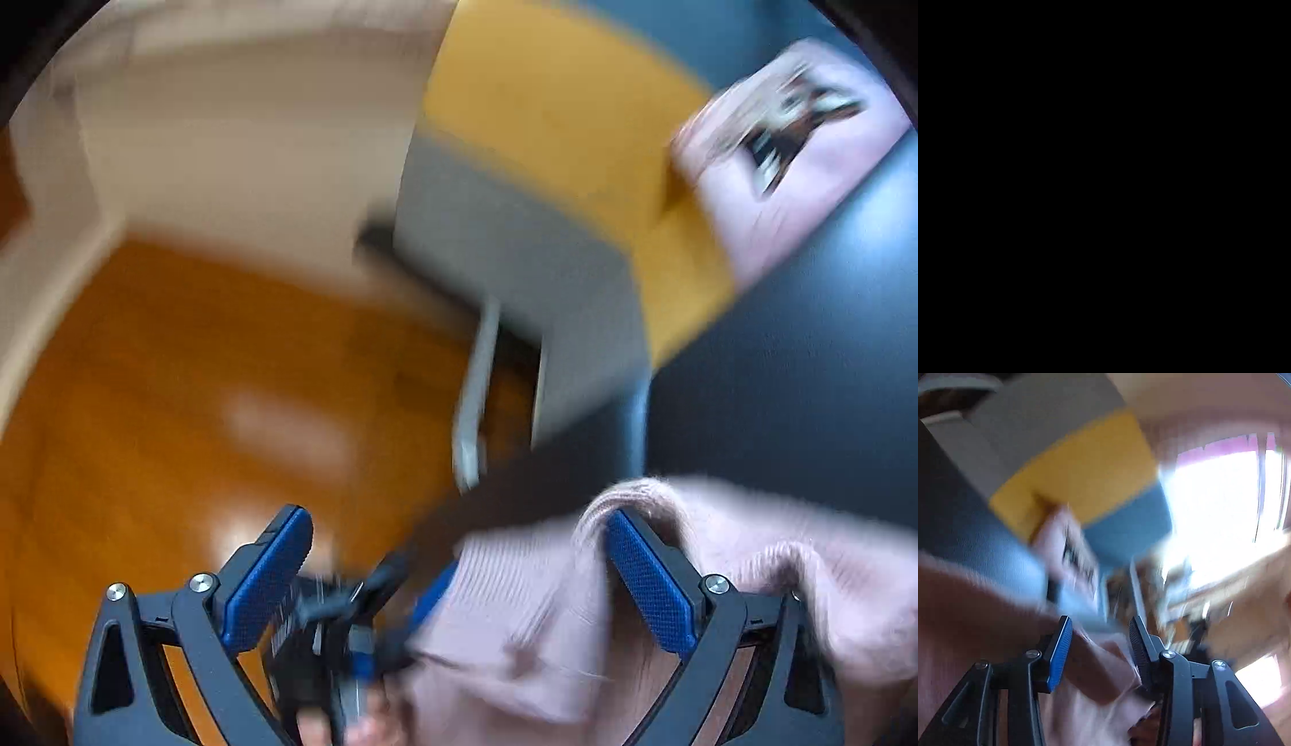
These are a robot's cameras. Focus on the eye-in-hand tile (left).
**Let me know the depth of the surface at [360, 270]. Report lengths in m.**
The surface at [360, 270] sits about 1.295 m away.

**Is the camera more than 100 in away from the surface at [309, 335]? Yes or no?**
No.

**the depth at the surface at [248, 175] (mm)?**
It's 900 mm away.

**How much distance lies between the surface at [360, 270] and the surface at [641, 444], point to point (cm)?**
roughly 131.1 cm

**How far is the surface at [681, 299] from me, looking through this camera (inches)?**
It's about 16.7 in away.

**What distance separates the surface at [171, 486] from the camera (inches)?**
Approximately 36.4 in.

